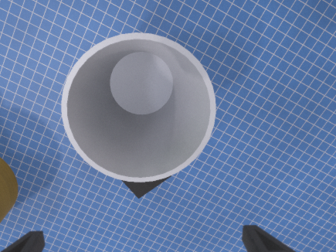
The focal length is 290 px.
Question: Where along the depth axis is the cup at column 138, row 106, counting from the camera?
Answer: 24.4 centimetres

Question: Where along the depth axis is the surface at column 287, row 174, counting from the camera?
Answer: 27.9 centimetres

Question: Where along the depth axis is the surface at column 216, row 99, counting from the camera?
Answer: 25.1 centimetres

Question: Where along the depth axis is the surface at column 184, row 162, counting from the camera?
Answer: 16.5 centimetres

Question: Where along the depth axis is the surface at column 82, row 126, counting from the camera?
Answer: 17.0 centimetres

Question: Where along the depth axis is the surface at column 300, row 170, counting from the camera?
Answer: 27.9 centimetres

